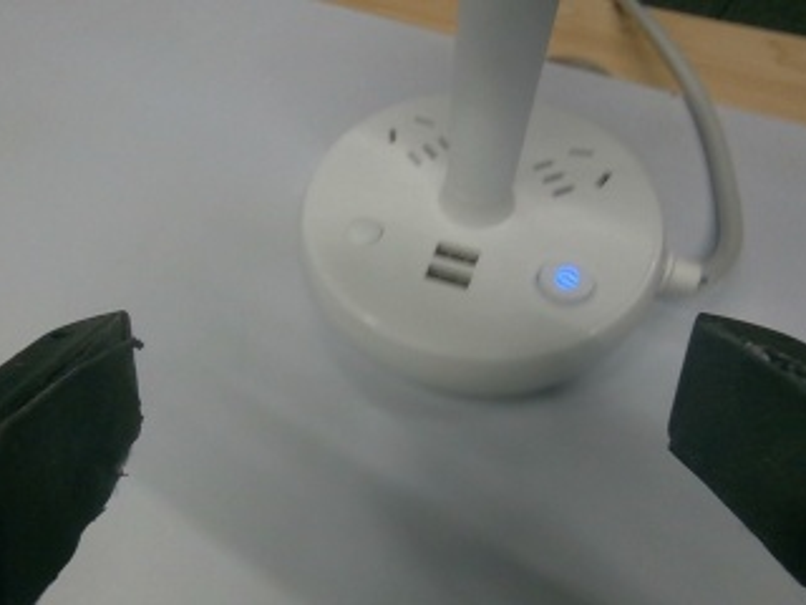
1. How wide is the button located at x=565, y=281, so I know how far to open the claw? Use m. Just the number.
0.016
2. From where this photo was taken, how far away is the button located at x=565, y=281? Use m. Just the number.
0.160
